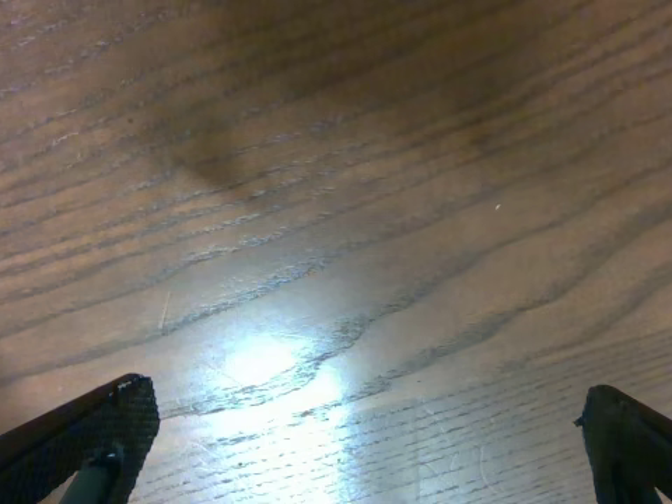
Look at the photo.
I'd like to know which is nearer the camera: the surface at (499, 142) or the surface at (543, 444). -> The surface at (499, 142), by the look of it.
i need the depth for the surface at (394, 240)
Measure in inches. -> Its depth is about 5.9 inches.
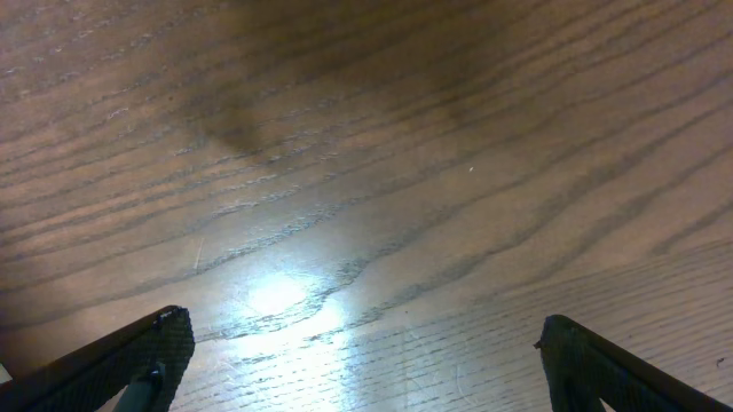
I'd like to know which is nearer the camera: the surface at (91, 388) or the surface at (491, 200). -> The surface at (91, 388), by the look of it.
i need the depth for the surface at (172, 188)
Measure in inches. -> Its depth is about 5.8 inches.
